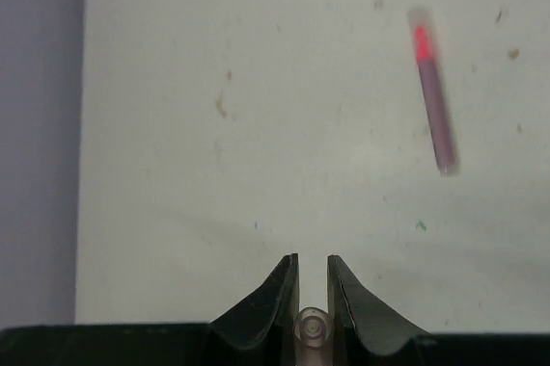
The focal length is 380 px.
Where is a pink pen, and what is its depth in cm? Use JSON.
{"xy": [445, 151], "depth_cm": 25.7}
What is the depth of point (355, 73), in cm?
29.9
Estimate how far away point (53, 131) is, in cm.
56.2
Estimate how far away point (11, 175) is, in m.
0.525
